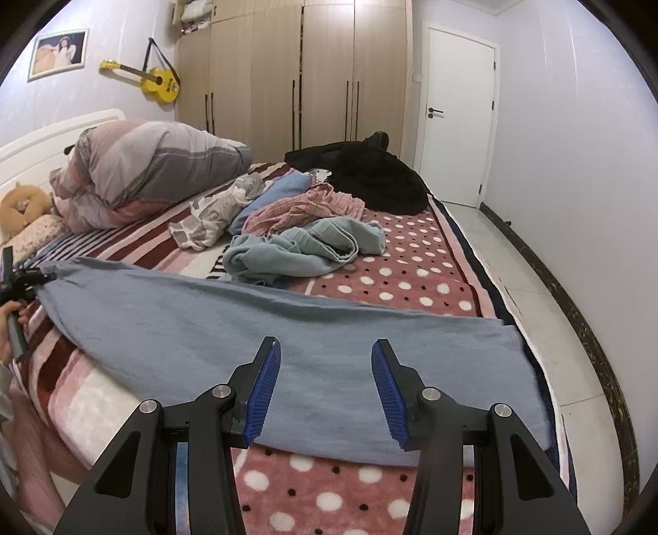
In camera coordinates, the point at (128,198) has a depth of 59.6 centimeters.
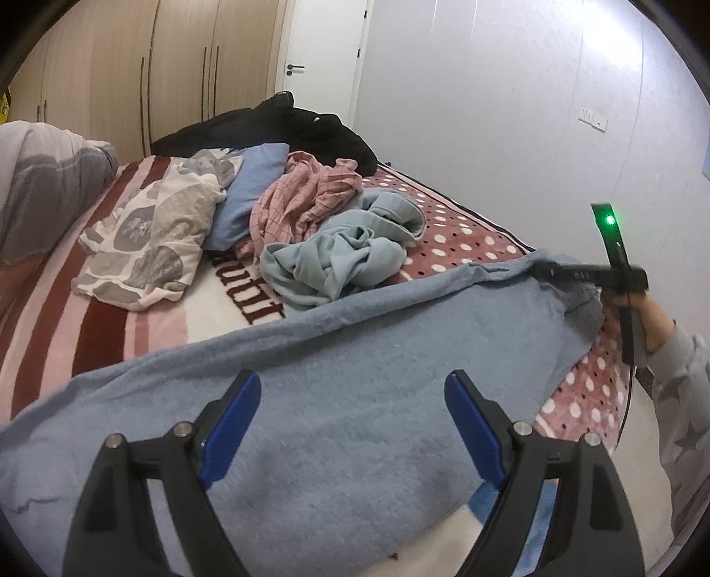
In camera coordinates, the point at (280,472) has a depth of 14.2 centimeters.
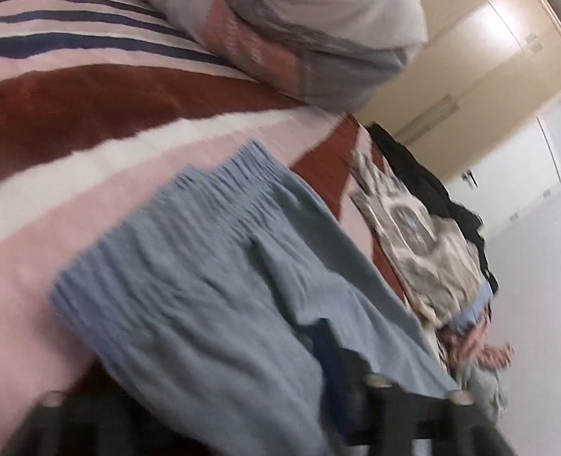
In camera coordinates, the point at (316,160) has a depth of 38.7 centimeters.
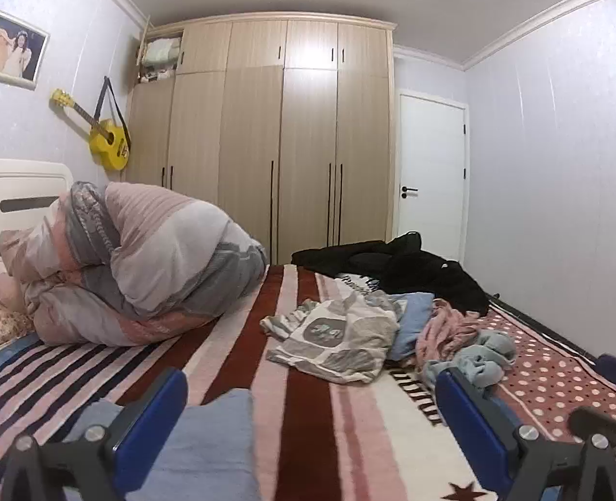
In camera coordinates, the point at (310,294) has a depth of 99.2 centimeters.
